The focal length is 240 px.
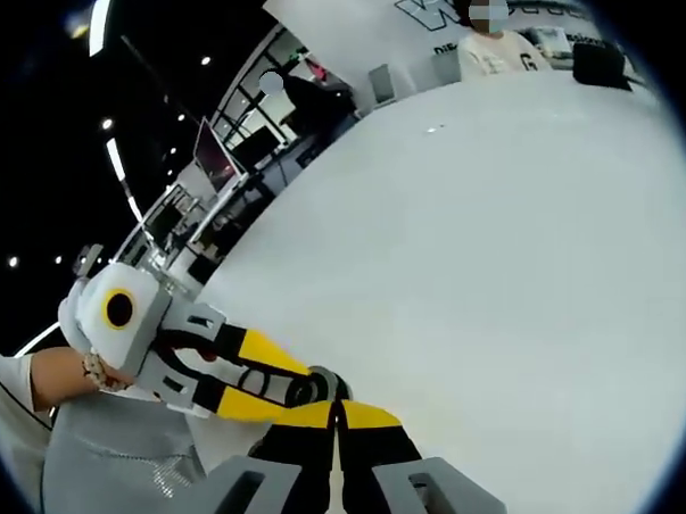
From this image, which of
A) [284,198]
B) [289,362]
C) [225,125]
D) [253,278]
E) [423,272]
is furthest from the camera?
[225,125]

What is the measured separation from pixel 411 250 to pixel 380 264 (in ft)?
0.091

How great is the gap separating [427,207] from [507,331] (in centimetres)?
13.9

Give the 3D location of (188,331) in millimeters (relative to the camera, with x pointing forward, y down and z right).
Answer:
(143, 52, -113)

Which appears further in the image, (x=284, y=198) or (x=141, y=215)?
(x=141, y=215)

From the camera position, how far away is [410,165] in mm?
292

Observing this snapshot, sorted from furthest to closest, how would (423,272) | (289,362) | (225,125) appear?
(225,125)
(423,272)
(289,362)

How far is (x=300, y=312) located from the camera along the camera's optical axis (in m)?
0.214

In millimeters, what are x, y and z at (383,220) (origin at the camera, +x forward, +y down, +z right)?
(237, -37, 41)

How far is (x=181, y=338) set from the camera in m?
0.147

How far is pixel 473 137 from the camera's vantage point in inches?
9.96

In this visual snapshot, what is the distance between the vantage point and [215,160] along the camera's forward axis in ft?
2.148

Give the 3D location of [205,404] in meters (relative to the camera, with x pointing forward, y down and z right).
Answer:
(0.117, 0.094, -0.091)

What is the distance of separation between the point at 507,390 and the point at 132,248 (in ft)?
16.320

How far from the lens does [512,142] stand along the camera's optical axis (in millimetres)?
198

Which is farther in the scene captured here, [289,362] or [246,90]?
[246,90]

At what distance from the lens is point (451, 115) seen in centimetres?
35.3

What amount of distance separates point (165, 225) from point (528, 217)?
10.906 ft

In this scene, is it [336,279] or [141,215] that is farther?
[141,215]

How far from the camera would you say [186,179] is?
3601 millimetres

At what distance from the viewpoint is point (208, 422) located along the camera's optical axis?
177mm

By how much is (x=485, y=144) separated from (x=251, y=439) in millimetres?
375

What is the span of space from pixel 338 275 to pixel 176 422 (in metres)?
0.302
